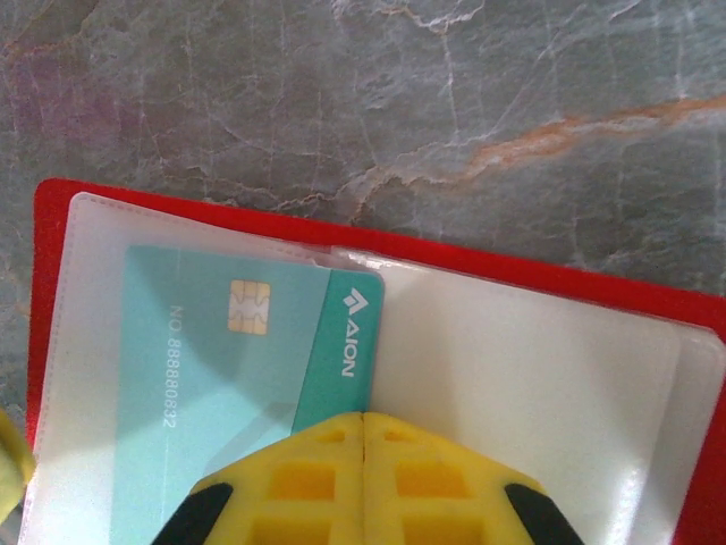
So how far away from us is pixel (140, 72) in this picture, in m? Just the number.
0.136
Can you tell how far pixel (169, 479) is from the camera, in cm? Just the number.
9.8
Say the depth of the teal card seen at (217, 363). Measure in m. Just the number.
0.093
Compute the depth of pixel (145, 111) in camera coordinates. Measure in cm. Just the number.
13.5
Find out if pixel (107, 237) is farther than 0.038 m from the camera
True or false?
true
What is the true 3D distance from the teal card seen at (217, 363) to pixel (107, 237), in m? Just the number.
0.035
